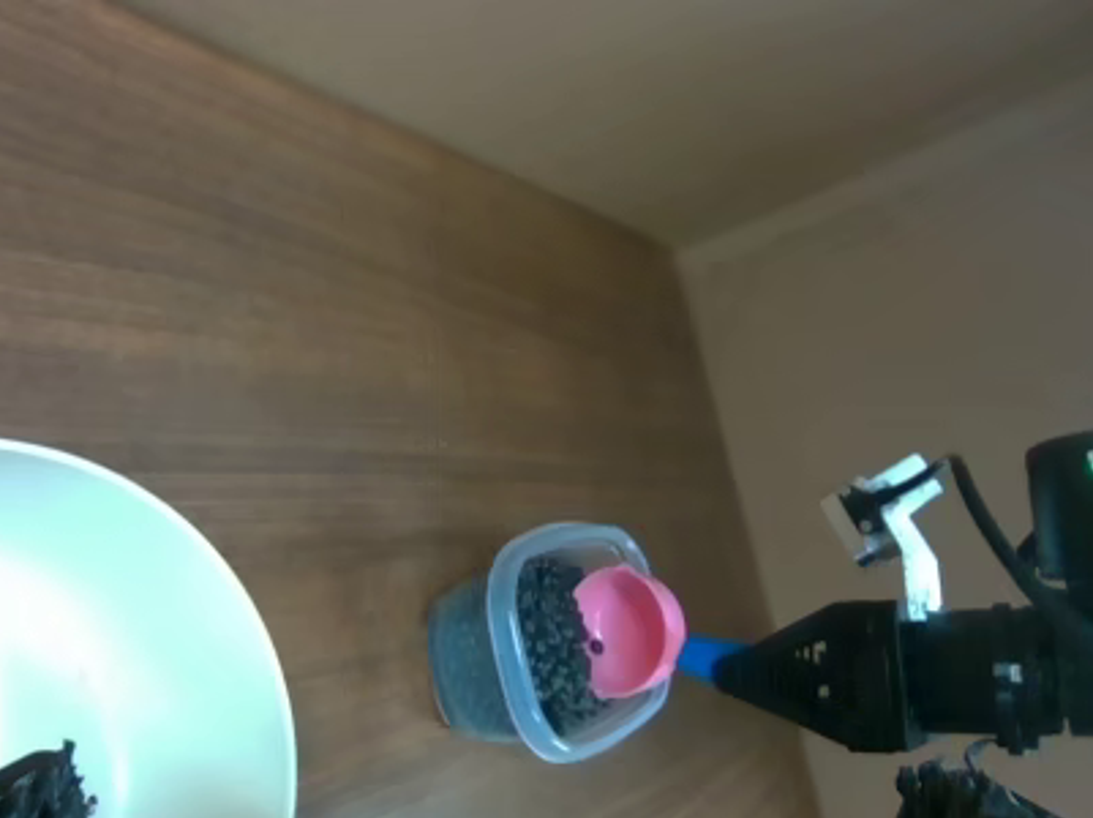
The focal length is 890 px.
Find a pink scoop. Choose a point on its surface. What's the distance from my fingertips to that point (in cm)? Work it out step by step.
Where the fingertips would meet: pixel (509, 807), depth ≈ 9.5 cm
Pink scoop: pixel (633, 614), depth ≈ 49.4 cm
Ahead = object depth − fingertip depth = 49.4 − 9.5 = 39.9 cm
Right of the fingertips ≈ 6.5 cm
Down from the fingertips ≈ 3.4 cm
Total distance = √(ahead² + right² + down²) = √(39.9² + 6.5² + 3.4²) = 40.6 cm
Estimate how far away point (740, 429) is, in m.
0.899
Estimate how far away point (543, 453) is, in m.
0.628
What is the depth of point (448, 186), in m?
0.618
